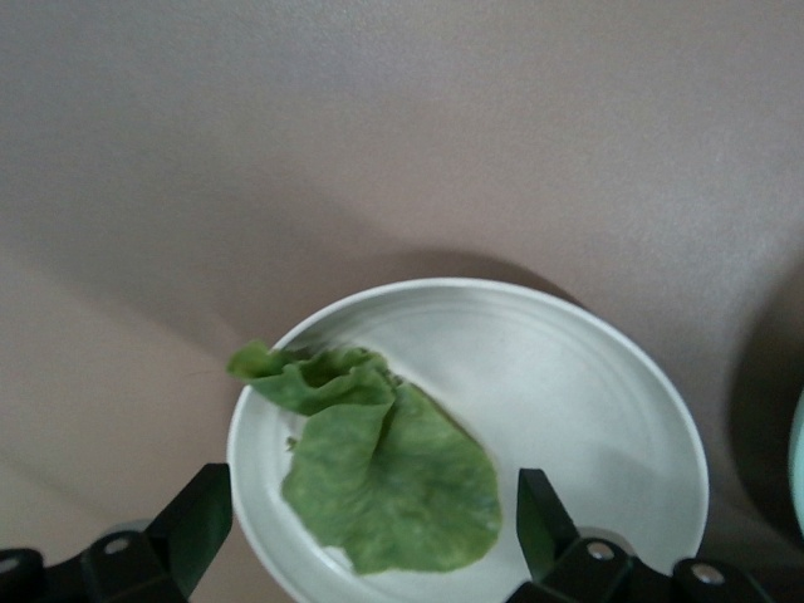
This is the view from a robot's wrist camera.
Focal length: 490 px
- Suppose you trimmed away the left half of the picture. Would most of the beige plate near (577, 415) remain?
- yes
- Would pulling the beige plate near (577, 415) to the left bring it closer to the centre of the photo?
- yes
